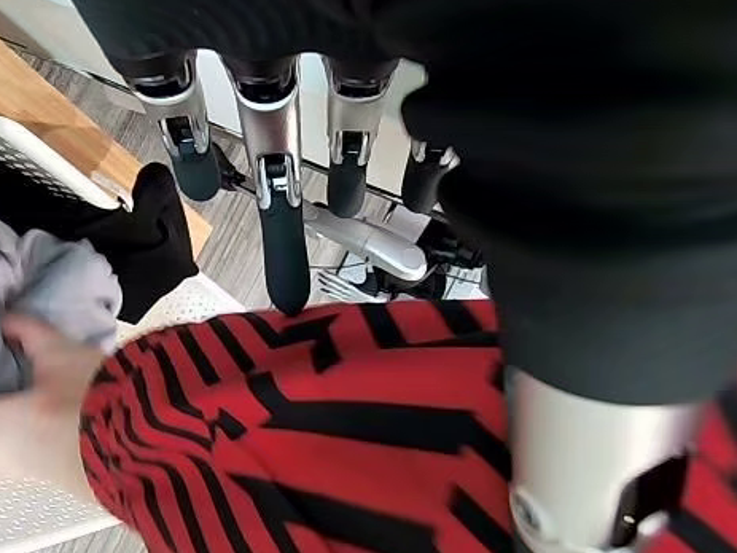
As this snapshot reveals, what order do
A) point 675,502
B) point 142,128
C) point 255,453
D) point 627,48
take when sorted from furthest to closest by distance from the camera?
point 142,128, point 255,453, point 675,502, point 627,48

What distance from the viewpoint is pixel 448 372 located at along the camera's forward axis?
106mm

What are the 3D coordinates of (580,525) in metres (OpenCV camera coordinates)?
(0.032, 0.037, 0.076)

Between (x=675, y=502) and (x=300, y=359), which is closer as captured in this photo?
(x=675, y=502)

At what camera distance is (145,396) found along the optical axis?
0.150 meters

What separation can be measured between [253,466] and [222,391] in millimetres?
24

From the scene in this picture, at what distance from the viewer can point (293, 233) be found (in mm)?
152

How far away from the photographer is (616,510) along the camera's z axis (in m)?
0.073

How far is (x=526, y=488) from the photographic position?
80 millimetres

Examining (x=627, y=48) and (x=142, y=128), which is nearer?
(x=627, y=48)

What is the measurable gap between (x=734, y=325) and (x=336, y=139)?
5.16 inches

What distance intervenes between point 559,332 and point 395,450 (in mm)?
50

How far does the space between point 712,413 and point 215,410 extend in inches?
4.23

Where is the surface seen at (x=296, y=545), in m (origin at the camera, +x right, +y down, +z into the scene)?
(-0.015, 0.056, 0.101)

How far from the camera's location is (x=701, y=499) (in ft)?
0.279

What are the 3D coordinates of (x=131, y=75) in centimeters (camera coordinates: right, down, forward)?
(-5.6, -4.8, 11.7)

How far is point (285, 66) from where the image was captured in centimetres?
11.2

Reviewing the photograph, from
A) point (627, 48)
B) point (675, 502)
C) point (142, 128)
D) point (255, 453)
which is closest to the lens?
point (627, 48)

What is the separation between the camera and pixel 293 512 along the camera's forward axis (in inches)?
4.09

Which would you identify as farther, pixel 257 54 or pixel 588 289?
pixel 257 54

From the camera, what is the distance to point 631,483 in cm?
7.1

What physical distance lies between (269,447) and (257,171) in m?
0.077

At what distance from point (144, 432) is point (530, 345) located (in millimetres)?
122
